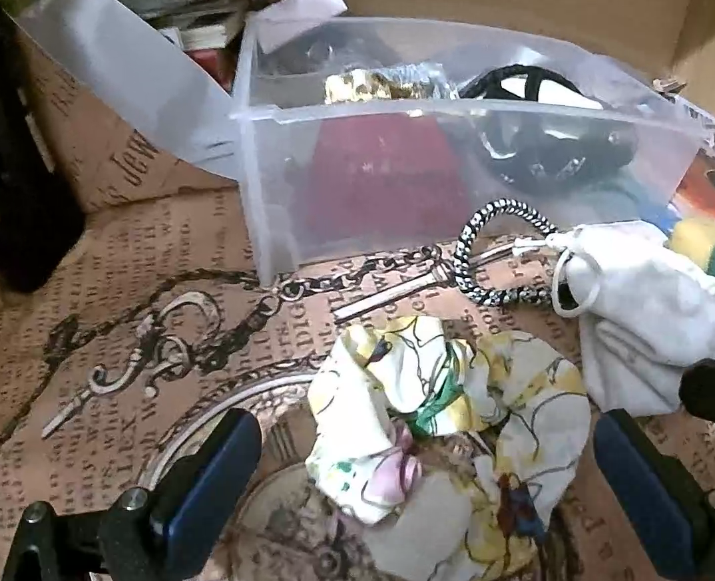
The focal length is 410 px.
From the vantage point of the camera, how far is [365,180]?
14.8 centimetres

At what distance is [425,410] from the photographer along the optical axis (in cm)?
11.7

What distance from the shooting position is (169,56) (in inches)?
8.30

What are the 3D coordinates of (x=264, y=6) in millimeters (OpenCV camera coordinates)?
(-79, -208, 246)

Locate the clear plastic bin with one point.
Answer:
(627, 161)

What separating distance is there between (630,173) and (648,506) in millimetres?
180

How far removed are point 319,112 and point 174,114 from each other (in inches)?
6.27

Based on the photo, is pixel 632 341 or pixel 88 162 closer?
pixel 632 341

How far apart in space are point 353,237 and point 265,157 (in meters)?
0.06

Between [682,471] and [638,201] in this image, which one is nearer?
[682,471]

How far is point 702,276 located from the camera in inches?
4.39

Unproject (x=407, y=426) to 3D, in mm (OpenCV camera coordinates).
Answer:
(14, 40, 115)

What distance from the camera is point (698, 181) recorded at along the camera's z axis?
25.3 cm

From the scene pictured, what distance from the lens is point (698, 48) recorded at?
0.30 m

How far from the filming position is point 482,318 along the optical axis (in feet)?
0.53

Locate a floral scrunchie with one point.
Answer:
(447, 440)

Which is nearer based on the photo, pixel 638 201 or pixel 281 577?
pixel 281 577

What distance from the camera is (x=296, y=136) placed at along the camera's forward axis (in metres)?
0.12

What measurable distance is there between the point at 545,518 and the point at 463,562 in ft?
0.08
